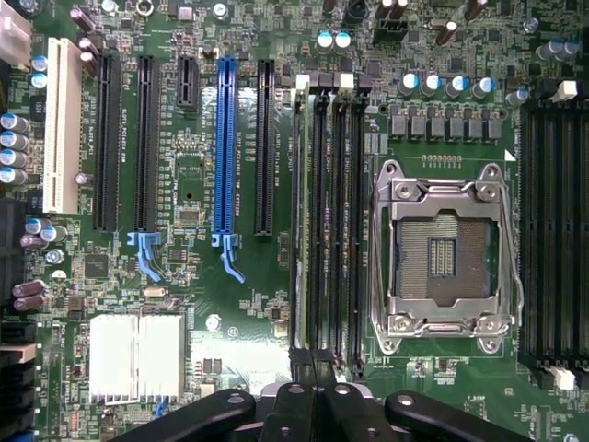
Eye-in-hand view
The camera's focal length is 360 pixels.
* **point (x=94, y=29) distance from point (x=61, y=14) (metres):** 0.020
* **sensor-to-point (x=47, y=237) distance (metres):** 0.181
* **point (x=185, y=209) depth from viewpoint (metres):** 0.192
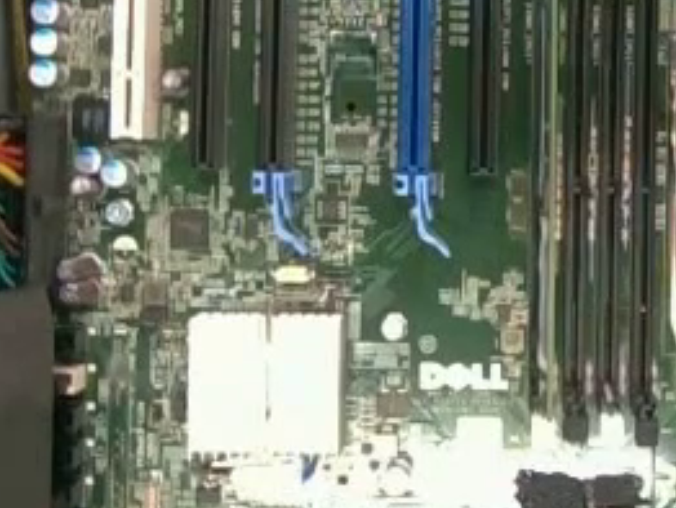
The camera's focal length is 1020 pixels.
* **point (x=463, y=346) distance from point (x=512, y=153) (metres):** 0.060
* **sensor-to-point (x=455, y=230) distance (metres):** 0.309
* **point (x=589, y=393) depth from viewpoint (metres):** 0.305
